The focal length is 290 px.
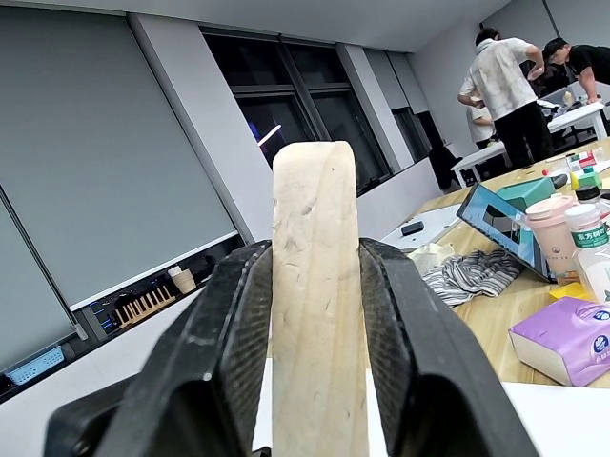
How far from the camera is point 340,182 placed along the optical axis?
9.8 centimetres

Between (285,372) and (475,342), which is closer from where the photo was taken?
(475,342)

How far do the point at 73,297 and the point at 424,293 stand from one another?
6.582 feet

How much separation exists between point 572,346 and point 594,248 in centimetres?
16.0

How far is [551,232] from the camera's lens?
1.713ft

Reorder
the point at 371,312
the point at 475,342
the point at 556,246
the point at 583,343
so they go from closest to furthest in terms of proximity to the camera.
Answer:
the point at 475,342
the point at 371,312
the point at 583,343
the point at 556,246

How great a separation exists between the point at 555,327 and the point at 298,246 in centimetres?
51.1

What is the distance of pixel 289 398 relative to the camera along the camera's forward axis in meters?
0.088

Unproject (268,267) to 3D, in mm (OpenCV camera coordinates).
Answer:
(-13, 9, 88)

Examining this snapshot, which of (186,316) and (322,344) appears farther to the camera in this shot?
(322,344)

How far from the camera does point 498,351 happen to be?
0.524 metres

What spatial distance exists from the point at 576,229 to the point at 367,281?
53.5 centimetres

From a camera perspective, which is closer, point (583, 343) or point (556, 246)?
point (583, 343)

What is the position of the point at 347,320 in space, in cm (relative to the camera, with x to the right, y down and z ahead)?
(1.1, 2.5, 8.8)

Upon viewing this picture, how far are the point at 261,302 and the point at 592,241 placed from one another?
565 mm

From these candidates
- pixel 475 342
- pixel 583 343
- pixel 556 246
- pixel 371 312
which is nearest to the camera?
pixel 475 342

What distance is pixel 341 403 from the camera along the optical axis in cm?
8.4

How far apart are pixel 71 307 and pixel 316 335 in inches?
77.29

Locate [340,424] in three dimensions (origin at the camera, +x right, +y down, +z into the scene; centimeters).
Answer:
(0.8, 5.3, 8.2)

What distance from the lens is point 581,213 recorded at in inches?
17.20

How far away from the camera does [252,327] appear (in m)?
0.070

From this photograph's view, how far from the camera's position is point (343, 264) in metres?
0.091

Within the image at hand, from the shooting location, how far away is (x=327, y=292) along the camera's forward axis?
8.9cm
